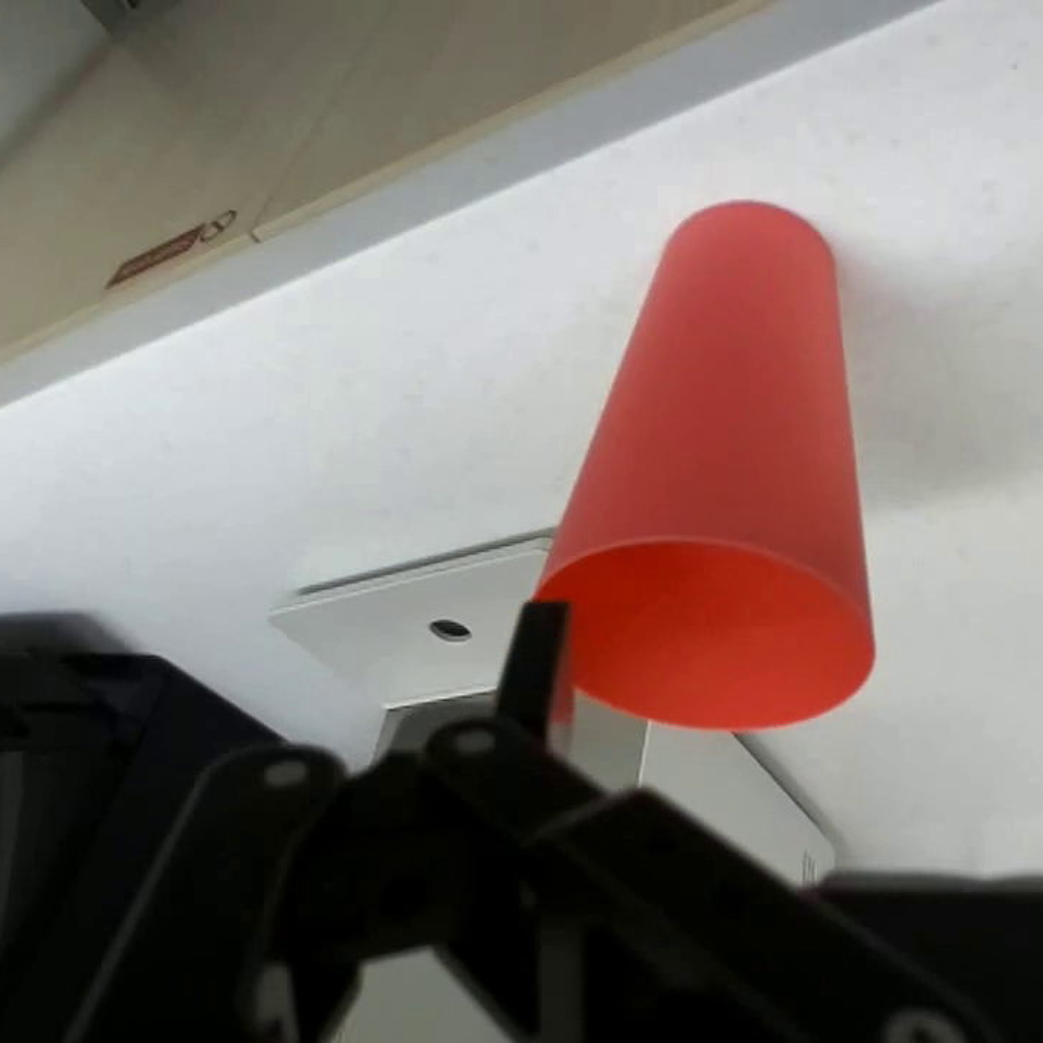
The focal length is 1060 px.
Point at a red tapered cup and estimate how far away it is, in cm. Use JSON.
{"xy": [756, 599], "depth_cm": 29.9}
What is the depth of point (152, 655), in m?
0.640
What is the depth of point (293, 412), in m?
0.448
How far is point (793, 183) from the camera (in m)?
0.330
